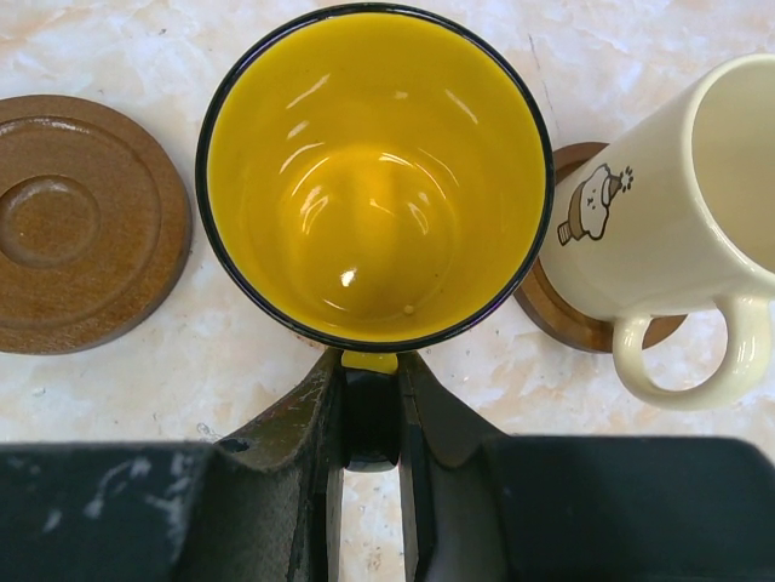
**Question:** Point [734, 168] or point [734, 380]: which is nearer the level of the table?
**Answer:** point [734, 168]

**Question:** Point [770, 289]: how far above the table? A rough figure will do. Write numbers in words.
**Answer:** ten centimetres

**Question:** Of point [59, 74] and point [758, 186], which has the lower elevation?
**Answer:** point [59, 74]

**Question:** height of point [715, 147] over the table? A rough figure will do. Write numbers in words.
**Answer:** six centimetres

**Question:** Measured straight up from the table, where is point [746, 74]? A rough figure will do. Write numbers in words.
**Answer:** ten centimetres

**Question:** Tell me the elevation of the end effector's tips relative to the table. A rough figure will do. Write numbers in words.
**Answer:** seven centimetres

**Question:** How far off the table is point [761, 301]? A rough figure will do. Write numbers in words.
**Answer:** nine centimetres

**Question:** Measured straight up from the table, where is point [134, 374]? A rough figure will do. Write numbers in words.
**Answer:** zero centimetres

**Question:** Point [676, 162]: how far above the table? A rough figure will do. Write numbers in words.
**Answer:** ten centimetres

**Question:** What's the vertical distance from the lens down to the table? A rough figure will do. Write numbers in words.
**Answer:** twenty-two centimetres

